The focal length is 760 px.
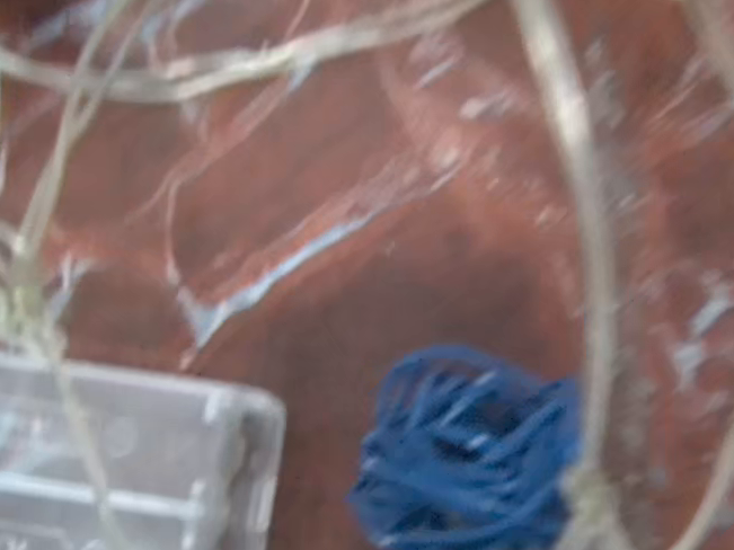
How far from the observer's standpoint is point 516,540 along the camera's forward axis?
0.346 ft

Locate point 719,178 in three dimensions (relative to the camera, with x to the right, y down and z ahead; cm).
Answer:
(5.6, -1.4, 11.5)

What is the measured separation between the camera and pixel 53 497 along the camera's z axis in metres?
0.13

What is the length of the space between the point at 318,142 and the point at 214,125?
0.058 ft

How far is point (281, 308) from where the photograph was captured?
128 mm

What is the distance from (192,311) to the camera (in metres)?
0.13

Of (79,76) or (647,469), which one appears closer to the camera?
(647,469)

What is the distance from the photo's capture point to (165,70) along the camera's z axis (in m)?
0.14

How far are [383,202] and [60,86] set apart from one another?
59mm

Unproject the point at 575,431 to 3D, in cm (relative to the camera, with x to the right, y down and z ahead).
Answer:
(3.1, 2.2, 10.8)

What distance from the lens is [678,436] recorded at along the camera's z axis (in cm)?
10.7

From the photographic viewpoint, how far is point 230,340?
0.13 metres

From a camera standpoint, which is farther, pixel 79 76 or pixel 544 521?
pixel 79 76

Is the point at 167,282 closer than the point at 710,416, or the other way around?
the point at 710,416

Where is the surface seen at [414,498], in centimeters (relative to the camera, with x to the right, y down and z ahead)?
(0.7, 3.1, 10.9)

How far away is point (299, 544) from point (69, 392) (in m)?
0.04

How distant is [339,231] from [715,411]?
65mm

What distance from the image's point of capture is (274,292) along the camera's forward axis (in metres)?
0.13

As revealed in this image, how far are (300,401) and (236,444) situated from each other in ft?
0.04

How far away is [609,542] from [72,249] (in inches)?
3.84

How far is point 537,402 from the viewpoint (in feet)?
0.36
